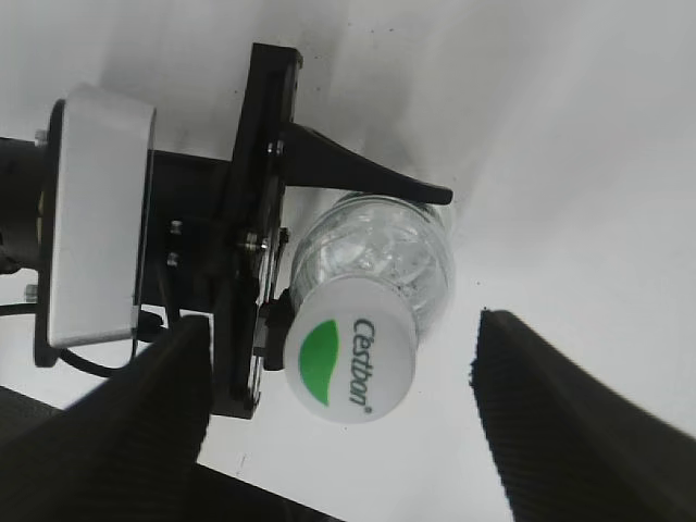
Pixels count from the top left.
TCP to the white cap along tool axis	0.7 cm
